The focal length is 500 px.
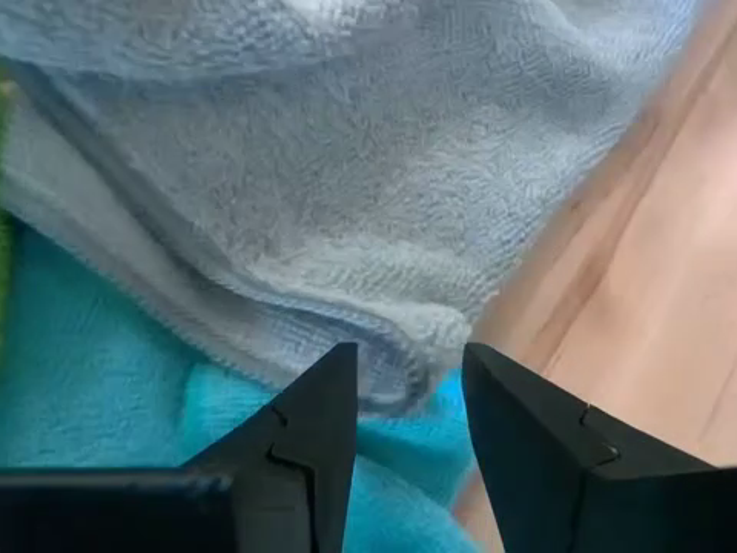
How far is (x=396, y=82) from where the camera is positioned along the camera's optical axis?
14.7cm

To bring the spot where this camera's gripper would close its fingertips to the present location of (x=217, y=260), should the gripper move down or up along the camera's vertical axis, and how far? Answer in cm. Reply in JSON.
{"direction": "up", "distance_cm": 2.4}

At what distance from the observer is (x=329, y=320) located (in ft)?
0.42

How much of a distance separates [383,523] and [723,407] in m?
0.16

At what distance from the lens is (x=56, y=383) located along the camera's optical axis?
116 mm

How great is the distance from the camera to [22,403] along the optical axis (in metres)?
0.11

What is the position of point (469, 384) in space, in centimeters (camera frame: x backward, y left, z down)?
(-9.9, -2.0, 2.2)

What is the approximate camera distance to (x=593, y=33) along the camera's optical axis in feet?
0.59

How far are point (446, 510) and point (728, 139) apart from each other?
19.8cm

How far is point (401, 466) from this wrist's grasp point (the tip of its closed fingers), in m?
0.04

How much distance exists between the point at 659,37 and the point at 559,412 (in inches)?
7.20

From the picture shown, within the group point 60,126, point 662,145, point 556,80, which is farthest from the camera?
point 662,145

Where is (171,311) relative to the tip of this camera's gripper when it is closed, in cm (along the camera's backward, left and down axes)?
(-1.5, 6.0, -1.2)

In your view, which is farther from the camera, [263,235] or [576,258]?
[576,258]

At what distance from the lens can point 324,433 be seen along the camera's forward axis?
6.7 cm

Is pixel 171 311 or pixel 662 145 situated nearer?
pixel 171 311

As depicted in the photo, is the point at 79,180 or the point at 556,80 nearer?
the point at 79,180

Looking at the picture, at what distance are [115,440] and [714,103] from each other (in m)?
0.26

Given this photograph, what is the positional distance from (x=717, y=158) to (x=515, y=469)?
0.20 metres

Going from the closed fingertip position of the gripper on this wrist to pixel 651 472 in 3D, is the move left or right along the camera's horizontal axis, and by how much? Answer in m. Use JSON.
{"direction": "right", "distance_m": 0.022}

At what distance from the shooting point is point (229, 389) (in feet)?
0.41

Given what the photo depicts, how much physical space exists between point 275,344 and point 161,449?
0.121 feet

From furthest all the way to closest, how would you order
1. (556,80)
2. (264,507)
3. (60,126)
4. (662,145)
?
(662,145), (556,80), (60,126), (264,507)

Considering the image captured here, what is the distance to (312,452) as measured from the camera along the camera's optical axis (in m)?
0.06

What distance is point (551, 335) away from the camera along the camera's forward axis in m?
0.17

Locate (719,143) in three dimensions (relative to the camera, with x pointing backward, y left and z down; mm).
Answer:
(-211, -151, -57)

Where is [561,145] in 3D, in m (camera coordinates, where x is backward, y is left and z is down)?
(-0.171, -0.067, -0.045)
